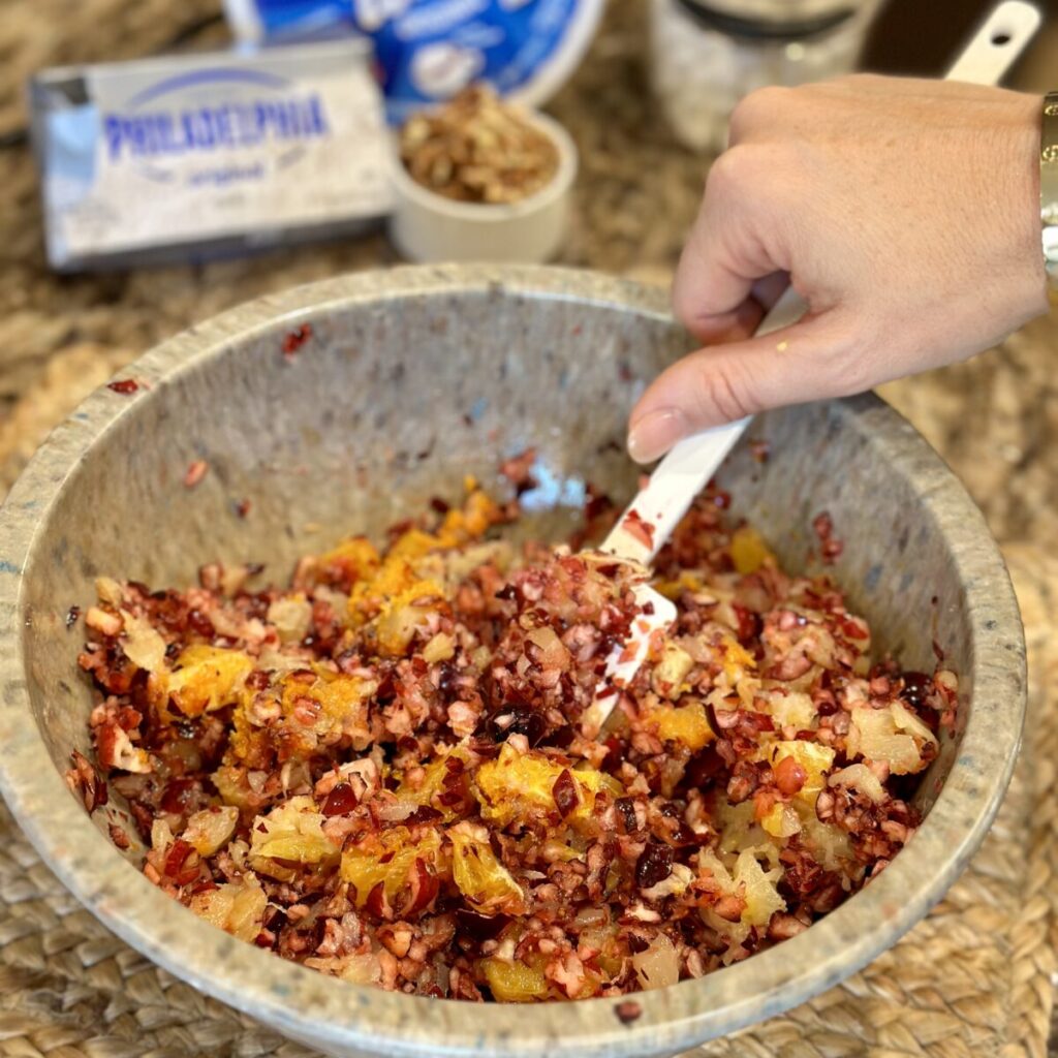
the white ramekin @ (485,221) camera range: 0.688 m.
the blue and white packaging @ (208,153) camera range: 0.690 m.
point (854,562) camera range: 0.542 m.
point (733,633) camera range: 0.531 m.
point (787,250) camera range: 0.513 m.
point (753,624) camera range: 0.534 m.
